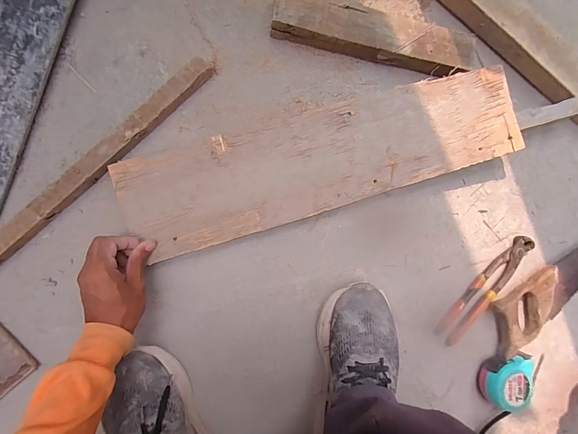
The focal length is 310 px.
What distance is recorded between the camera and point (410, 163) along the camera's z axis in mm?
460

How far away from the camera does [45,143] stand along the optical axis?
419 mm

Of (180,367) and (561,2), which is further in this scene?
(561,2)

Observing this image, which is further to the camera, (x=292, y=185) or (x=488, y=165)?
(x=488, y=165)

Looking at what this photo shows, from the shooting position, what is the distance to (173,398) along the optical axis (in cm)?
40.9

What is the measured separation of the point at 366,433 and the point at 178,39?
54.2cm

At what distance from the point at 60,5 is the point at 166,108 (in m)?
0.181

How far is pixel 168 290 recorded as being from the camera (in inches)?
17.66

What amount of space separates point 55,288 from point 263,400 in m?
0.349

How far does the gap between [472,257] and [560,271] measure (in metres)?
0.139

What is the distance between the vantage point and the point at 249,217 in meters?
0.434

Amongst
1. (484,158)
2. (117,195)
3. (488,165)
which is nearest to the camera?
(117,195)

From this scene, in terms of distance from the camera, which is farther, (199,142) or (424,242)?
(424,242)

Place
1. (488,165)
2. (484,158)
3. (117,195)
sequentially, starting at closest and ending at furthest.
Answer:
(117,195), (484,158), (488,165)

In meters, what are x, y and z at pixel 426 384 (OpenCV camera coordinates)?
(0.224, 0.273, 0.503)

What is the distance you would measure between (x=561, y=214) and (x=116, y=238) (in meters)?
0.704

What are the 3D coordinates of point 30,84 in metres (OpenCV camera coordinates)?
(-0.339, -0.174, 0.395)

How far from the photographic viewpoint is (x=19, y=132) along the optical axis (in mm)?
401

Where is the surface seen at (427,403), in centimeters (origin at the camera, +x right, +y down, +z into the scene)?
(22.5, 30.4, 50.2)

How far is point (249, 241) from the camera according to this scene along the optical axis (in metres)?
0.460

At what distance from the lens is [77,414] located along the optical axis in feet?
0.960

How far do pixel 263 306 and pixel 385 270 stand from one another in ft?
0.659

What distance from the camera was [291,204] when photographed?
0.440 meters
